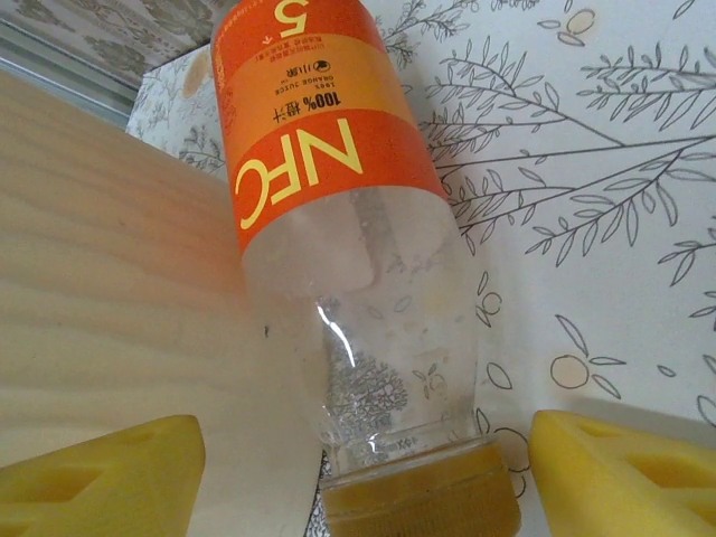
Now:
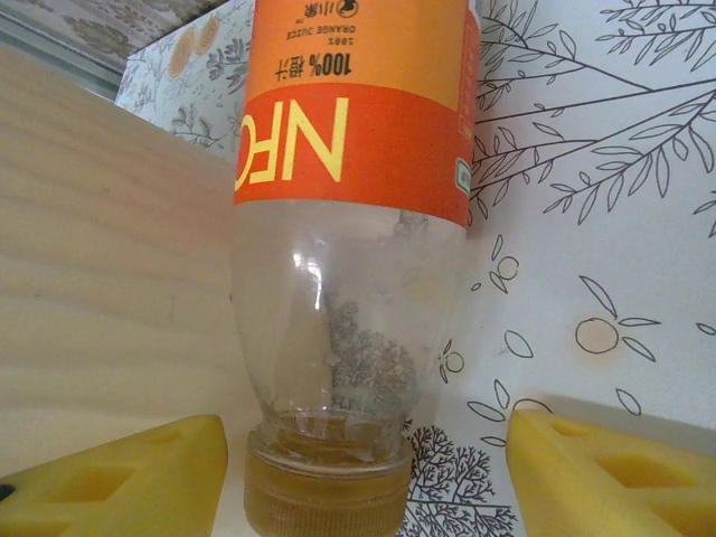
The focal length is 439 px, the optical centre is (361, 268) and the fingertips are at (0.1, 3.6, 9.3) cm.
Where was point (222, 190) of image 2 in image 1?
[230, 222]
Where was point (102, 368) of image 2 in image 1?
[117, 391]
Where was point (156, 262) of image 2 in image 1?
[169, 293]
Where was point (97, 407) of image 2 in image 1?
[111, 427]
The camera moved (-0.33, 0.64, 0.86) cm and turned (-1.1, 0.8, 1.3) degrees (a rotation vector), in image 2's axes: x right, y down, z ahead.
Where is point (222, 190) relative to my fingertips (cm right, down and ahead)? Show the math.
In image 1: (230, 222)
Lens distortion: small
Without the rotation = (230, 222) rotated by (1.1, -0.8, -1.3) degrees = (222, 216)
Disparity in y = 216 - 190 = 26 px
Pixels from centre = 216 - 268 = -52 px
Depth = (focal length * move down - pixels from centre * move ahead) / disparity = (439 * 0.64 - (-52) * 0.86) / 26 = (280.96 - (-44.72)) / 26 = 325.68 / 26 = 12.5 cm
Right of the camera = (x - centre x) * depth / focal length = (222 - 361) * 12.5 / 439 = -4.0 cm
Down from the camera = (y - centre y) * depth / focal length = (190 - 268) * 12.5 / 439 = -2.2 cm
From the fingertips = (right, down, depth) - fingertips = (-4.0, -2.2, 12.5) - (0.1, 3.6, 9.3) = (-4.1, -5.8, 3.2) cm
Would the fingertips close on that exact spot? no
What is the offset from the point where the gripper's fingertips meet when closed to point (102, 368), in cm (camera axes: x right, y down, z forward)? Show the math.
In image 1: (117, 391)
Lens distortion: small
Without the rotation = (117, 391) rotated by (1.1, -0.8, -1.3) degrees = (113, 388)
Disparity in y = 388 - 368 = 20 px
Pixels from centre = 388 - 268 = 120 px
Depth = (focal length * move down - pixels from centre * move ahead) / disparity = (439 * 0.64 - 120 * 0.86) / 20 = (280.96 - 103.2) / 20 = 177.76 / 20 = 8.9 cm
Right of the camera = (x - centre x) * depth / focal length = (102 - 361) * 8.9 / 439 = -5.3 cm
Down from the camera = (y - centre y) * depth / focal length = (368 - 268) * 8.9 / 439 = 2.0 cm
From the fingertips = (right, down, depth) - fingertips = (-5.3, 2.0, 8.9) - (0.1, 3.6, 9.3) = (-5.4, -1.6, -0.4) cm
Would the fingertips close on that exact spot? no
